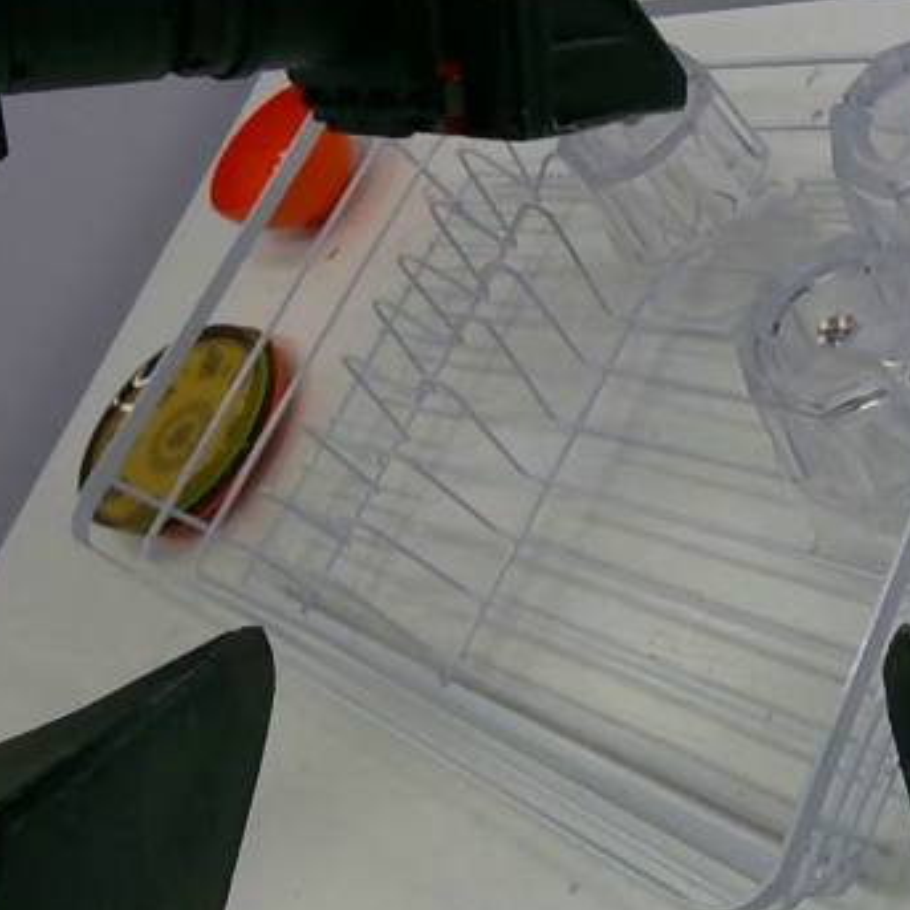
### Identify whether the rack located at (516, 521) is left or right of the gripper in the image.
left

